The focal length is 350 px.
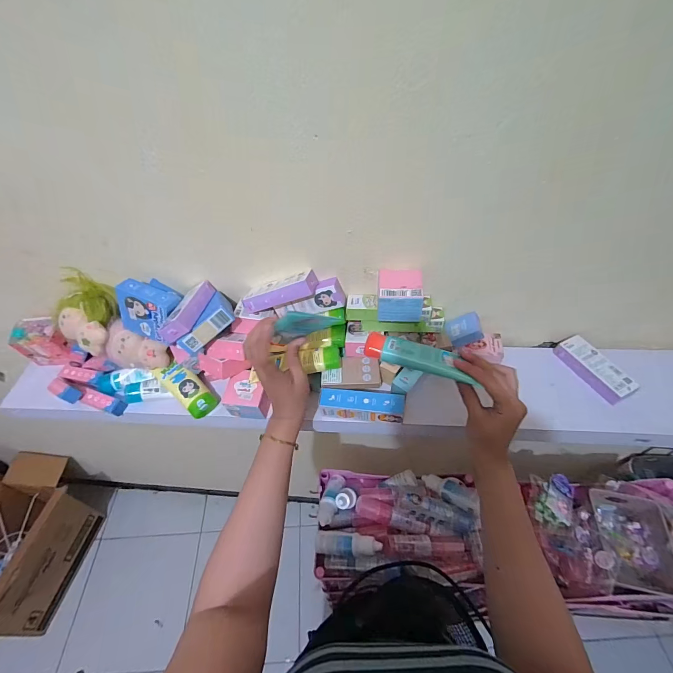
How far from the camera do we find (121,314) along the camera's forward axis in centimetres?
54.3

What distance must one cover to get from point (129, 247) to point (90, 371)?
9.74 inches

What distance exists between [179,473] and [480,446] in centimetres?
130.1

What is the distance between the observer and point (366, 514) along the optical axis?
59.2 centimetres

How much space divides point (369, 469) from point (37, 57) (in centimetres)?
147.1

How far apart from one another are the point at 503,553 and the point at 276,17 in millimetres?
756

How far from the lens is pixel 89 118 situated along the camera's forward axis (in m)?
0.960

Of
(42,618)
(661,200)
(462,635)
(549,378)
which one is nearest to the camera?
(462,635)

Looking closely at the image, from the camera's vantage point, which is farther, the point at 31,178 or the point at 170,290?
the point at 31,178

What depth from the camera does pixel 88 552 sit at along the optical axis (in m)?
1.277

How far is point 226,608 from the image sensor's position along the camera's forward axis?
331 mm

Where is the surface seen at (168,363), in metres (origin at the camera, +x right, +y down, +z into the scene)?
(-0.287, 0.047, 0.584)

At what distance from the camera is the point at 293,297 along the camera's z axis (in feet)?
1.676

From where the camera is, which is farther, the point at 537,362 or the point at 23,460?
the point at 23,460

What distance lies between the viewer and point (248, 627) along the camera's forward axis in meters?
0.338

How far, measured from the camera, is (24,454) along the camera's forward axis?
3.873 ft

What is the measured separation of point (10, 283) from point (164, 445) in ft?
2.613

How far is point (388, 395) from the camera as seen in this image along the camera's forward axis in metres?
0.515

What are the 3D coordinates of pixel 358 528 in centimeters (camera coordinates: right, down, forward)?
(3.8, 33.4, 60.2)

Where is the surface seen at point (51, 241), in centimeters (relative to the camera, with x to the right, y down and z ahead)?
(-101.0, -33.6, 120.8)

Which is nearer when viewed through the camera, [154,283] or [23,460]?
[154,283]

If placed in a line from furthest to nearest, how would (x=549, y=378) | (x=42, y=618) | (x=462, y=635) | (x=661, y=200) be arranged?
(x=42, y=618)
(x=661, y=200)
(x=549, y=378)
(x=462, y=635)

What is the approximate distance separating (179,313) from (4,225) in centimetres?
113.4
